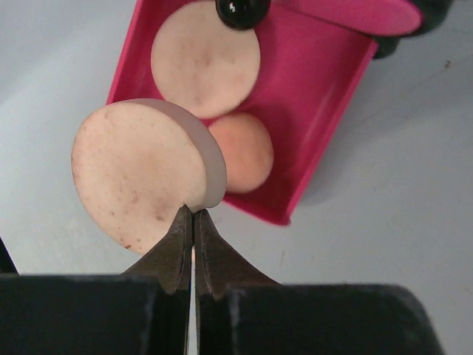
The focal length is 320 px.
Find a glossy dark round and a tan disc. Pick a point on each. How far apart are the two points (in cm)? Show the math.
Glossy dark round: at (232, 14), depth ≈ 17.3 cm
Tan disc: at (204, 53), depth ≈ 24.3 cm
Difference in the image plane ≈ 1.5 cm
Depth difference = 24.3 - 17.3 = 7.0 cm
Distance = √(difference in the image plane² + depth difference²) = √(1.5² + 7.0²) = 7.2 cm
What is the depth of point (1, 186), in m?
0.343
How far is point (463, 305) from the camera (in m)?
0.262
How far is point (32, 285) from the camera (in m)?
0.033
